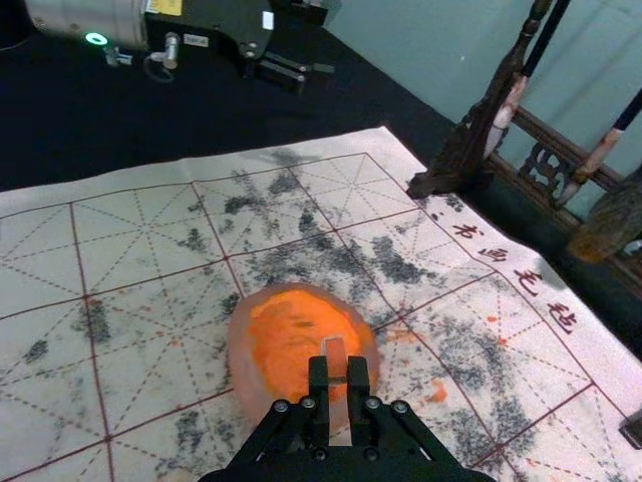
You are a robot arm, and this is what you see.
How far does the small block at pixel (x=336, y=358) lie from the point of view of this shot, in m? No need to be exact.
It's roughly 0.16 meters from the lens.
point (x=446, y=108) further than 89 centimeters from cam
no
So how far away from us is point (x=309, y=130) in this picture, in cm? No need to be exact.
46 centimeters.
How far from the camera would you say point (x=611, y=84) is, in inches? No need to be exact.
Roughly 14 inches from the viewpoint.
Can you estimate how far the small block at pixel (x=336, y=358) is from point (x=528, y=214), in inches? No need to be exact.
approx 13 inches
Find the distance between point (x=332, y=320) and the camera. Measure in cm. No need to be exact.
Depth: 26 centimeters.
